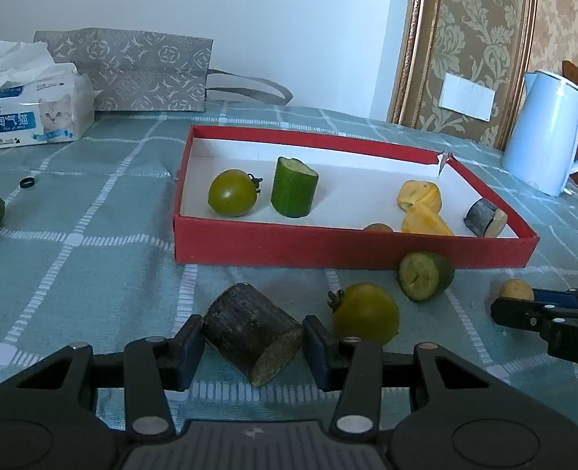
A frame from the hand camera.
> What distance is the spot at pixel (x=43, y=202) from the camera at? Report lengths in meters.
It's 0.236 m away.
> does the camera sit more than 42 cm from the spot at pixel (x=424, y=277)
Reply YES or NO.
NO
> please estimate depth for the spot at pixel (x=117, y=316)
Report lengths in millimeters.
It's roughly 163 mm from the lens.
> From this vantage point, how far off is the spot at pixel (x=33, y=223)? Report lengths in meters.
About 0.212 m from the camera.
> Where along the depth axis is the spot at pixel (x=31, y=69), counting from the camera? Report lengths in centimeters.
It's roughly 30.0 cm from the lens.
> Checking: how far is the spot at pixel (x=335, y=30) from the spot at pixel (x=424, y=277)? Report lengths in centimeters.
About 72.3 cm.
